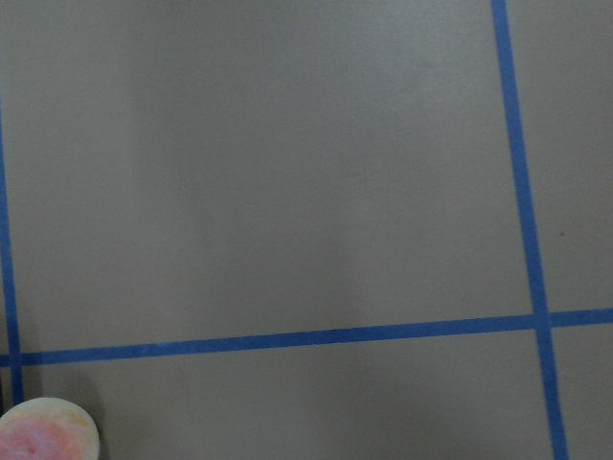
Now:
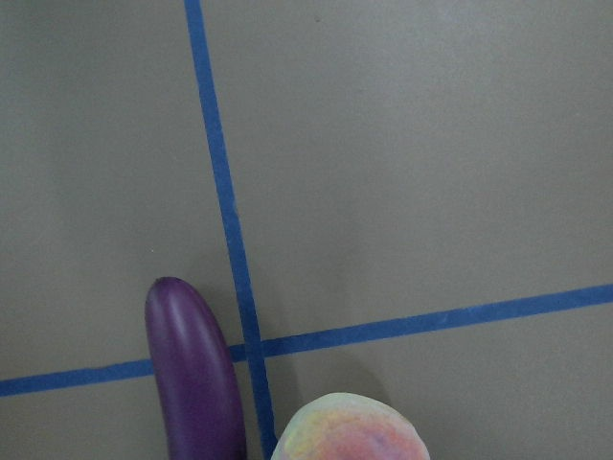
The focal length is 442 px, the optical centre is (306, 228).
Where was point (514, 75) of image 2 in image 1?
[211, 174]
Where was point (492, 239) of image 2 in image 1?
[183, 294]
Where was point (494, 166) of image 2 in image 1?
[190, 240]
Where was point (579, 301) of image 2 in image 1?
[238, 346]
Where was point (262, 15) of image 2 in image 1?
[44, 112]
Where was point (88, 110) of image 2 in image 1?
out of view
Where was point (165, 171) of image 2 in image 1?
out of view
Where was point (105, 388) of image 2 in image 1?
out of view
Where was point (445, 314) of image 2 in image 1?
[146, 347]
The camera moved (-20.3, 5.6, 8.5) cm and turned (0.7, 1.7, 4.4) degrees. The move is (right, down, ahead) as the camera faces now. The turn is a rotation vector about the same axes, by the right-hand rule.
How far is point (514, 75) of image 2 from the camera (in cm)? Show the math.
Match in image 1: (211, 174)
Lens distortion: small
Corrected for the turn = (211, 174) rotated by (-0.7, -1.7, -4.4) degrees = (194, 187)
Shift in x = 194 - 514 = -320 px
Pixels from centre = 194 - 306 = -112 px
Depth = (focal length * move right - pixels from centre * move ahead) / shift = (442 * (-20.3) - (-112) * 8.5) / (-320) = (-8972.6 - (-952)) / (-320) = -8020.6 / (-320) = 25.1 cm
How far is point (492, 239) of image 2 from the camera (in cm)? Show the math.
Match in image 1: (183, 294)
Lens distortion: small
Corrected for the turn = (183, 294) rotated by (-0.7, -1.7, -4.4) degrees = (174, 310)
Shift in x = 174 - 492 = -318 px
Pixels from centre = 174 - 306 = -132 px
Depth = (focal length * move right - pixels from centre * move ahead) / shift = (442 * (-20.3) - (-132) * 8.5) / (-318) = (-8972.6 - (-1122)) / (-318) = -7850.6 / (-318) = 24.7 cm
